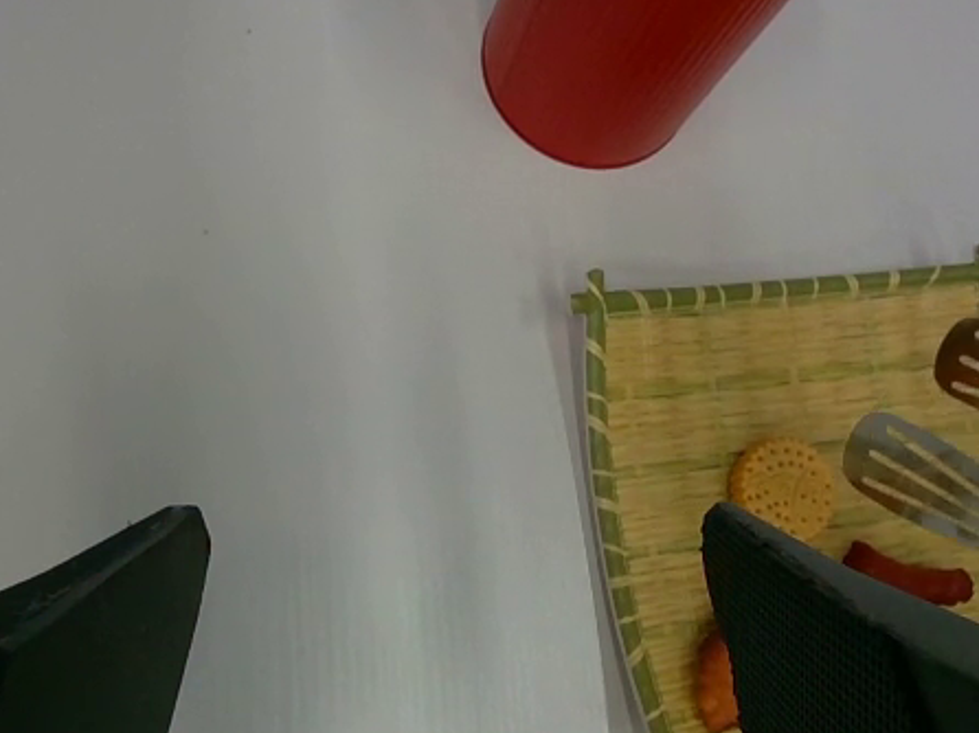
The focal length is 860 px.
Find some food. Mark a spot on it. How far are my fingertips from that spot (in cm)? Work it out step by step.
Where the fingertips would meet: pixel (447, 527), depth ≈ 14.9 cm
Food: pixel (778, 481), depth ≈ 37.1 cm
Forward = object depth − fingertip depth = 37.1 − 14.9 = 22.2 cm
Right of the fingertips ≈ 14.5 cm
Down from the fingertips ≈ 0.9 cm
Straight-line distance = √(forward² + right² + down²) = √(22.2² + 14.5² + 0.9²) = 26.5 cm
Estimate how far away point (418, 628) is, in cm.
34.9
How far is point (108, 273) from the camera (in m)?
0.356
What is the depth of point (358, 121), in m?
0.387
